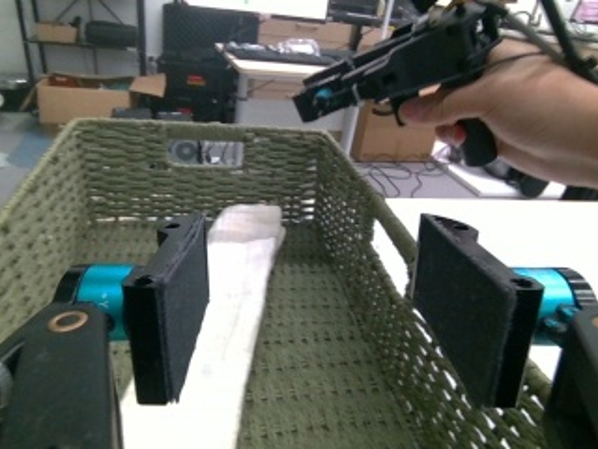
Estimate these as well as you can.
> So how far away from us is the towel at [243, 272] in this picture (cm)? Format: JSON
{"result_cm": 36.9}
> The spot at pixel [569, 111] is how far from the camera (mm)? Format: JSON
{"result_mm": 231}
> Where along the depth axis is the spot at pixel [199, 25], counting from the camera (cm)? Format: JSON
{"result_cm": 270.7}
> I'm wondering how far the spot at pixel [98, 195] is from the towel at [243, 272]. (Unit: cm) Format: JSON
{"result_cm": 18.5}
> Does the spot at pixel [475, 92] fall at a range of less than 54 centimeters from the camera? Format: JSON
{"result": true}
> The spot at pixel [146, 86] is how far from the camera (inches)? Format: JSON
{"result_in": 98.0}
